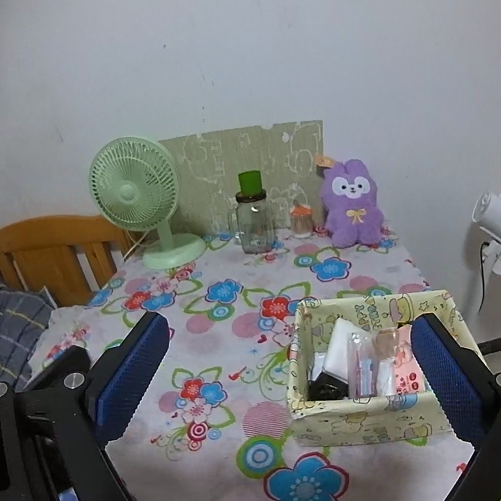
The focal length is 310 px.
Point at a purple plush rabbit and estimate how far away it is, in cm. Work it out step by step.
Pixel: (347, 188)
Opposite edges: (327, 207), (376, 200)
Span in pixels = sqrt((376 - 327)**2 + (207 - 200)**2) = 49 px
Real span ~ 11.8 cm
Distance = focal length * real span / span in pixels = 310 * 11.8 / 49 = 74.7 cm
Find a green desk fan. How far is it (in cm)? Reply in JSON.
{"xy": [133, 173], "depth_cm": 55.0}
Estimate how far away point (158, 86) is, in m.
0.686
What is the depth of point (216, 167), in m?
0.780
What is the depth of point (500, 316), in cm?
101.8
